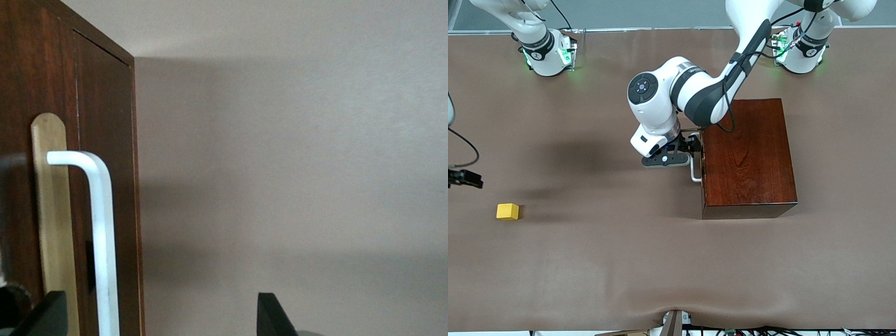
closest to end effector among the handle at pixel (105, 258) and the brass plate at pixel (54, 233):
the handle
